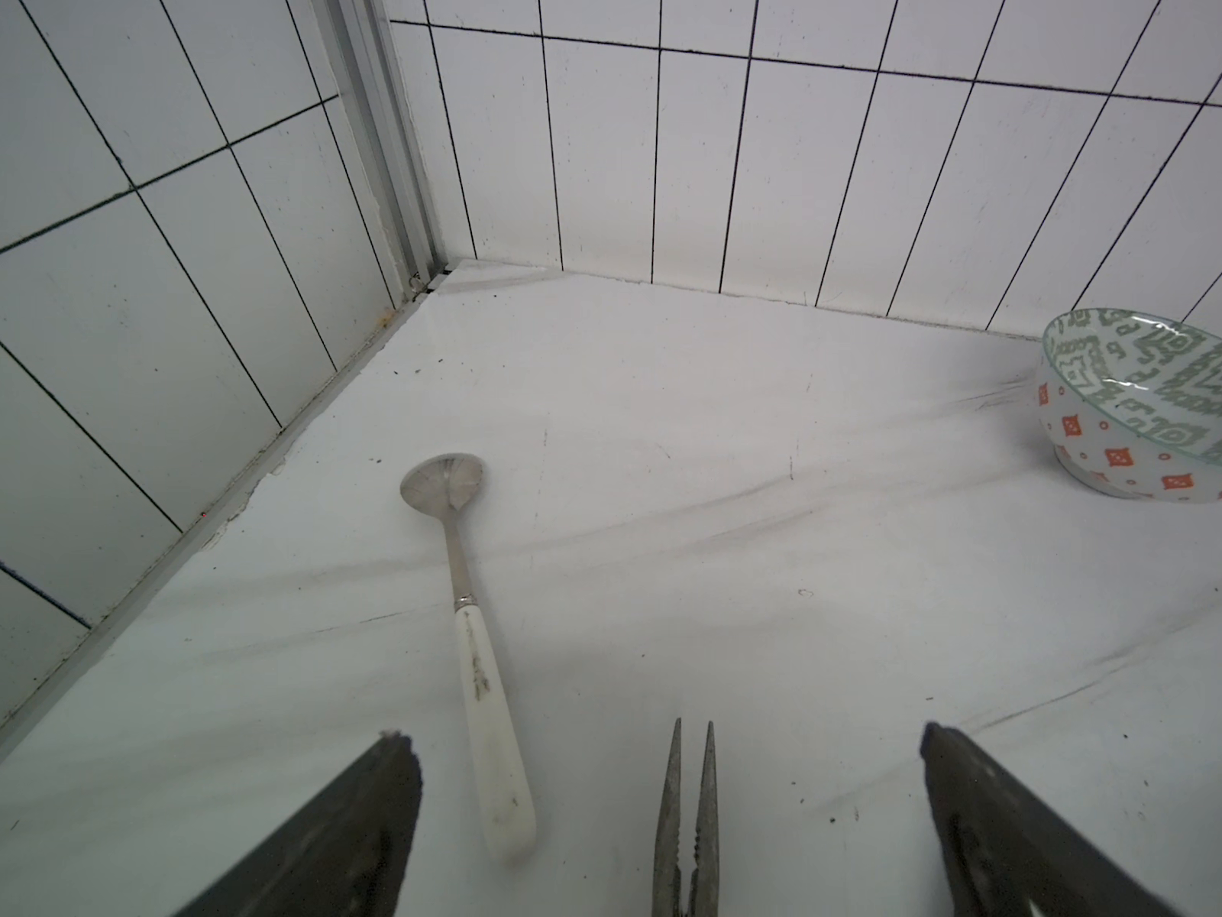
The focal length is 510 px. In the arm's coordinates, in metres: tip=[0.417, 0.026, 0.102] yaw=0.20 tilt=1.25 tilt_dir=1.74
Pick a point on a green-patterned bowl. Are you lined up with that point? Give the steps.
Green-patterned bowl: pixel (1183, 404)
Spot straight below the gripper: (638, 853)
Error right in the image ≈ 0.295 m
Error up in the image ≈ 0.187 m
Image right, in the arm's axes = (cos(yaw), sin(yaw)) = (cos(0.20), sin(0.20)) = (0.980, 0.199)
Image up, in the arm's axes = (-sin(yaw), cos(yaw)) = (-0.199, 0.980)
Move = error right · image right + error up · image up = 0.295 · (0.980, 0.199) + 0.187 · (-0.199, 0.980) = (0.252, 0.242) m
New position = tip + move = (0.417, 0.026) + (0.252, 0.242) = (0.669, 0.268) m
Length of the move = √(0.252² + 0.242²) = 0.349 m
Lined up (within 0.02 m)? 0.349 ≥ 0.02, so no
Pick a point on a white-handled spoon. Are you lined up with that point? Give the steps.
White-handled spoon: pixel (470, 636)
Spot straight below the gripper: (638, 853)
Error right in the image ≈ -0.067 m
Error up in the image ≈ 0.064 m
Image right, in the arm's axes = (cos(yaw), sin(yaw)) = (cos(0.20), sin(0.20)) = (0.980, 0.199)
Image up, in the arm's axes = (-sin(yaw), cos(yaw)) = (-0.199, 0.980)
Move = error right · image right + error up · image up = -0.067 · (0.980, 0.199) + 0.064 · (-0.199, 0.980) = (-0.078, 0.049) m
New position = tip + move = (0.417, 0.026) + (-0.078, 0.049) = (0.339, 0.075) m
Length of the move = √((-0.078)² + 0.049²) = 0.092 m
Lined up (within 0.02 m)? 0.092 ≥ 0.02, so no
